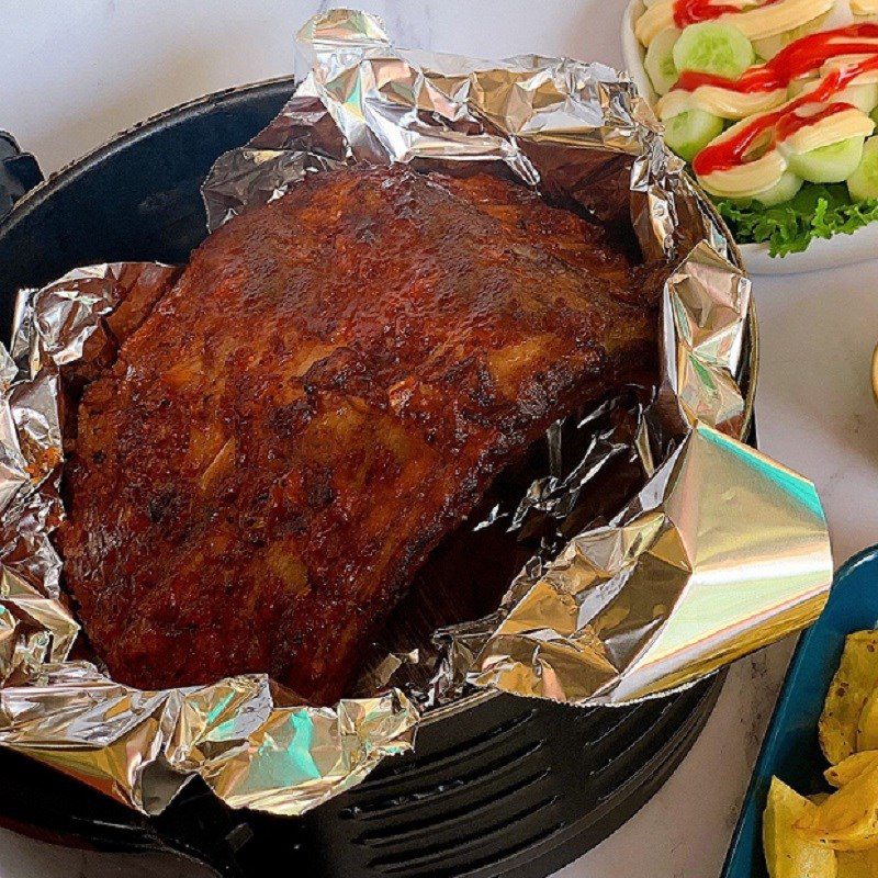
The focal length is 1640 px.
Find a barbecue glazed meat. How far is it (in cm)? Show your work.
Position in the image: (330, 418)
Edge pixels: (85, 625), (567, 212)
Size in pixels = √((567 − 85)² + (625 − 212)²) = 635 px
True size ≈ 19.9 cm
Distance = focal length × true size / size in pixels = 1640 × 19.9 / 635 = 51.4 cm
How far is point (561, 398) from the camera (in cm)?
49.8
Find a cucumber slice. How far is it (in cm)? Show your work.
Position in the image: (713, 49)
Edge pixels: (674, 45), (755, 56)
Size in pixels = √((755 − 674)² + (56 − 45)²) = 82 px
True size ≈ 3.5 cm
Distance = focal length × true size / size in pixels = 1640 × 3.5 / 82 = 70.0 cm
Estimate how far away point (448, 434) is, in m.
0.493
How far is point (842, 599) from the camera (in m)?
0.582
